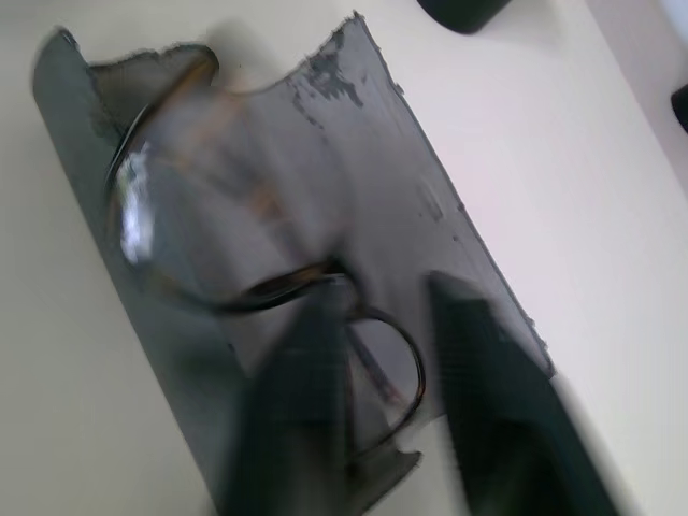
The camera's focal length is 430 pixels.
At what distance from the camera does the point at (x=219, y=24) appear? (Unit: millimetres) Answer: 175
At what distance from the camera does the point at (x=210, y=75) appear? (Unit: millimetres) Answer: 158
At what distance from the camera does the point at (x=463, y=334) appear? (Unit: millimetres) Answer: 72
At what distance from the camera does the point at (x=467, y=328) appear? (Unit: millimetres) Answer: 73
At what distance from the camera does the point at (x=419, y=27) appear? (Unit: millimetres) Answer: 246
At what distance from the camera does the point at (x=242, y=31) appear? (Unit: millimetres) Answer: 180
